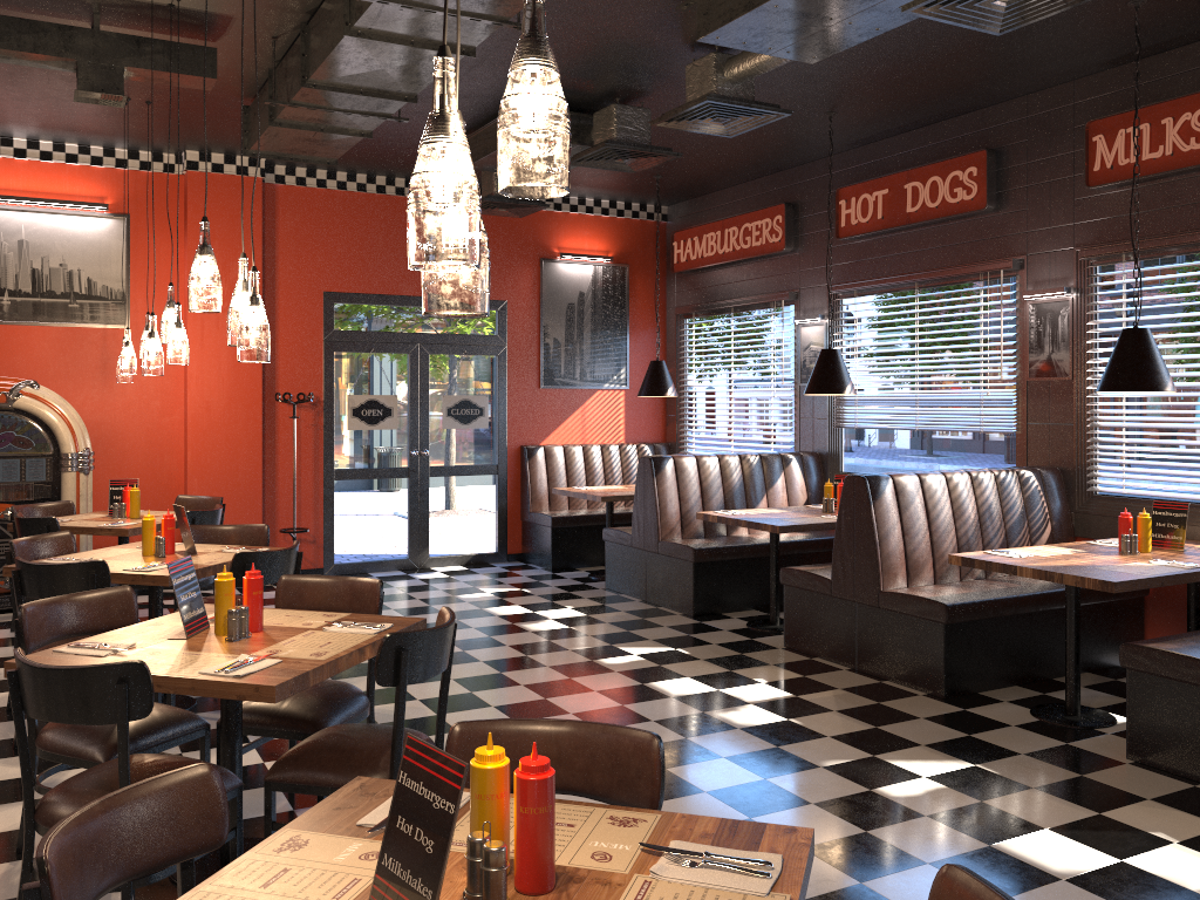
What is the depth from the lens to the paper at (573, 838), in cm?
193.0
